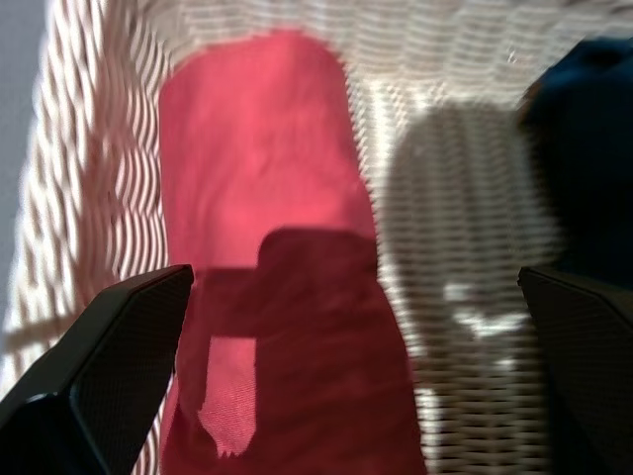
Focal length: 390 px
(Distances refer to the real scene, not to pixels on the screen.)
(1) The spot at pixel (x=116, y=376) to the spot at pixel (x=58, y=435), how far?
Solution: 0.013 m
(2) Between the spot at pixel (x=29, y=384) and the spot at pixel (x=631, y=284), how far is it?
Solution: 0.192 m
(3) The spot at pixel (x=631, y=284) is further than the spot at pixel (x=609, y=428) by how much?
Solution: 0.069 m
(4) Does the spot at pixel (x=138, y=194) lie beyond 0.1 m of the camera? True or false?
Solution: true
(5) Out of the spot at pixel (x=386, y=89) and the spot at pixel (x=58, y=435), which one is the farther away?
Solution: the spot at pixel (x=386, y=89)
